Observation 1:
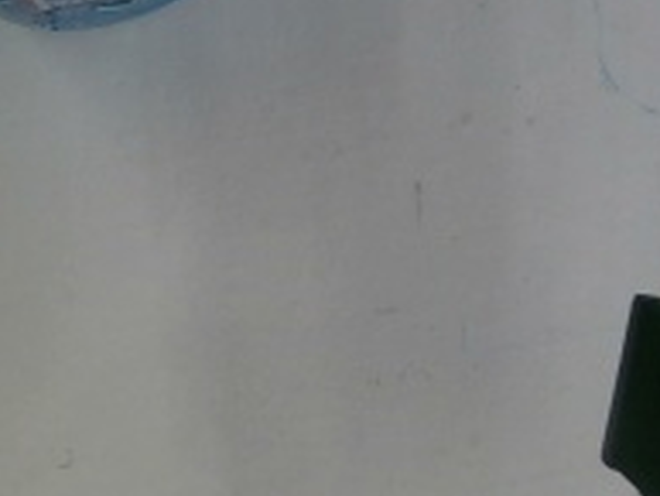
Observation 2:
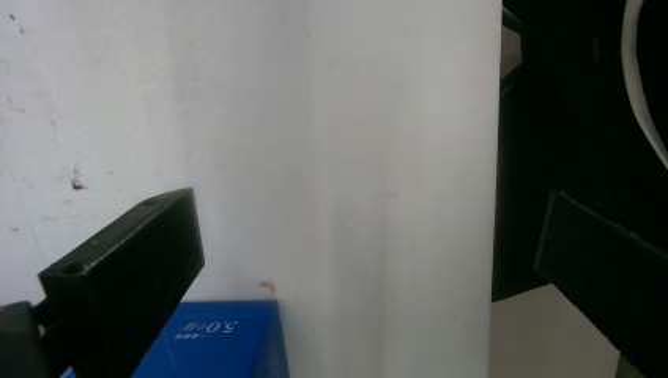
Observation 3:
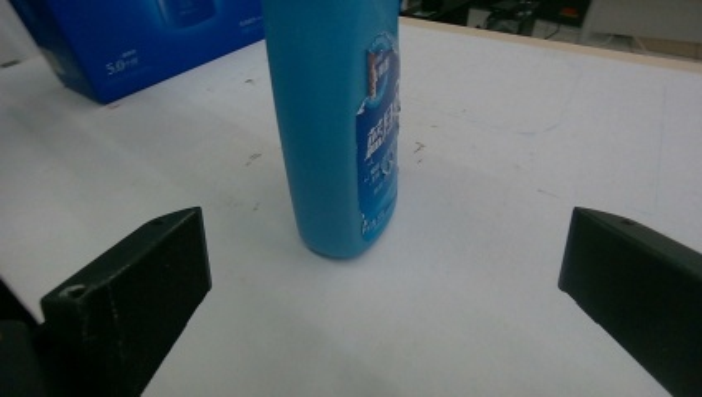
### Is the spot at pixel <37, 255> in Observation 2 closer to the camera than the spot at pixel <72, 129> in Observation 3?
Yep.

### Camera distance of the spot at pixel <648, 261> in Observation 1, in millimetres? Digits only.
292

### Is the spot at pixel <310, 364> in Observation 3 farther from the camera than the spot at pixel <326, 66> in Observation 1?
Nope.

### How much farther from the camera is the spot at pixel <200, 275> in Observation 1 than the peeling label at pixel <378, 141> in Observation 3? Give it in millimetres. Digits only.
85

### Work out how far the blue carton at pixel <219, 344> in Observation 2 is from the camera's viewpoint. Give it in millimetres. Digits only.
190

